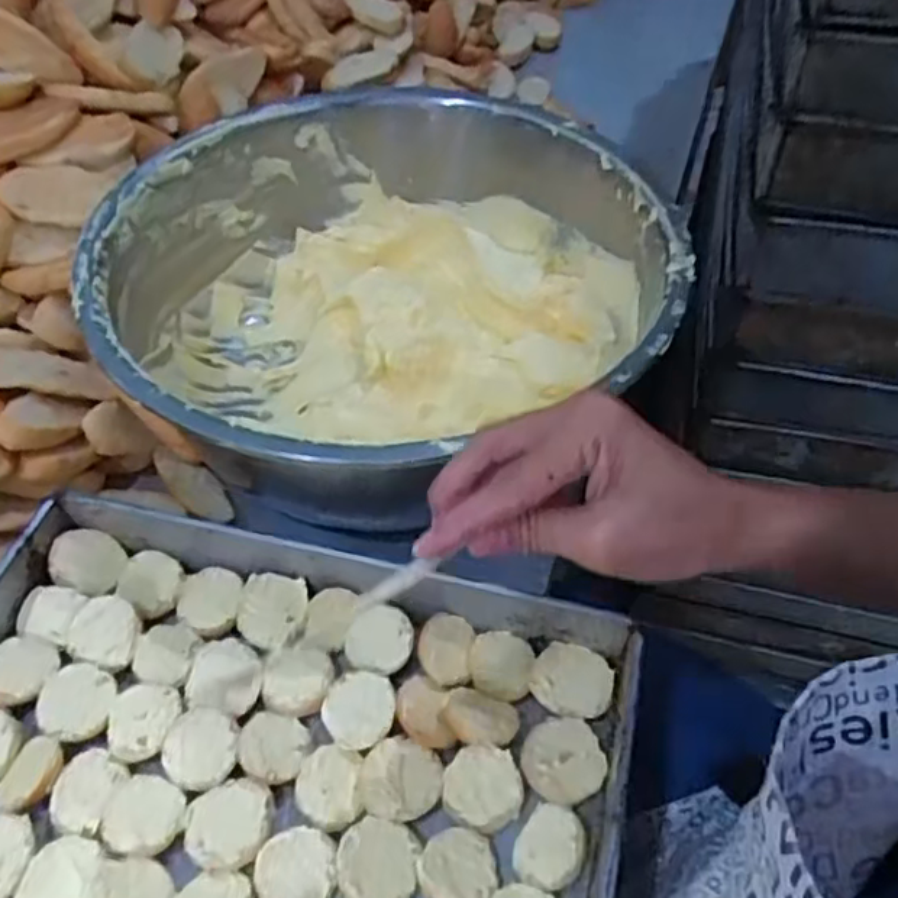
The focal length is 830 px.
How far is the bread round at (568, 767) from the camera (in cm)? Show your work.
Endpoints: (565, 717), (565, 806)
Real size ≈ 4.8 cm
Apparent size = 806 − 717 = 89 px
Depth = focal length × real size / apparent size = 830 × 4.8 / 89 = 44.8 cm
